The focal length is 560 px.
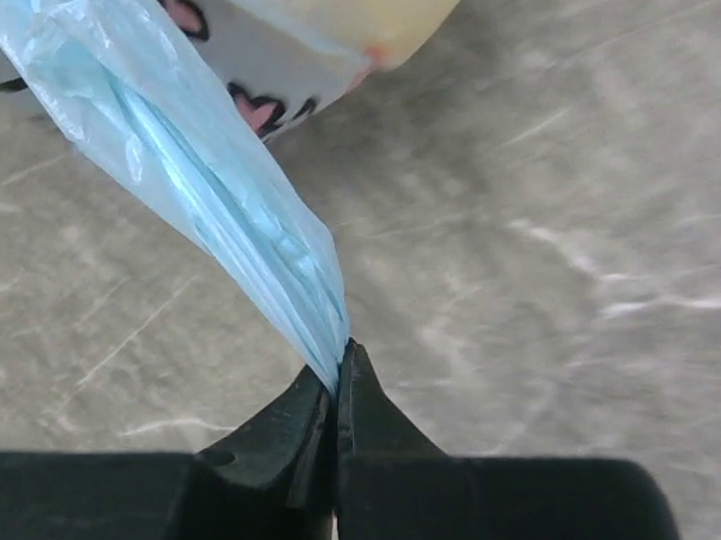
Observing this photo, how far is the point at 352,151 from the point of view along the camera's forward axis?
25.8 cm

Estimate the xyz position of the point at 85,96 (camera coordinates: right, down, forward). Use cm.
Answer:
(-5.2, -3.3, 10.5)

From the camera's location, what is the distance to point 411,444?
81mm

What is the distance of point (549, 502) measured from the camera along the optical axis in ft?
0.103

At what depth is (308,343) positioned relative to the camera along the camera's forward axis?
119 mm

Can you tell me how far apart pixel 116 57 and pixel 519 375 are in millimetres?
228

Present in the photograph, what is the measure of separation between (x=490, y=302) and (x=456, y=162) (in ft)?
0.224

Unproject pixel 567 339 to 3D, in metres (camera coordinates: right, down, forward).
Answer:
(0.101, 0.034, 0.268)

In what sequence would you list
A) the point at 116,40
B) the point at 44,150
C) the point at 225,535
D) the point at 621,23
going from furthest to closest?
1. the point at 44,150
2. the point at 621,23
3. the point at 116,40
4. the point at 225,535

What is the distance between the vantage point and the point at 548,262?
0.859 ft

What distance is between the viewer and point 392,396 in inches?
10.93

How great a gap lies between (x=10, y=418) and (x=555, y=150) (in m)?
0.308

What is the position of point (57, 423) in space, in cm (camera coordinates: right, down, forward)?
(-16.1, 8.2, 29.0)

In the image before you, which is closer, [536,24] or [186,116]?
[186,116]

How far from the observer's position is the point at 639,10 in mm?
241

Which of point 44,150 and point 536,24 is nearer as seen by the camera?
point 536,24

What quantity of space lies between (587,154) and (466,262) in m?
0.073

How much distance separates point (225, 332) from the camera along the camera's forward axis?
276 mm

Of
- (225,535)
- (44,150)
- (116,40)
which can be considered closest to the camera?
(225,535)

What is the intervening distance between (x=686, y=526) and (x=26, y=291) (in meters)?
0.361

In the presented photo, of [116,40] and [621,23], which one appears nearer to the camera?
[116,40]

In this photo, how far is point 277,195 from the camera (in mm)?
120

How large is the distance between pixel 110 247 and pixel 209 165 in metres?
0.186
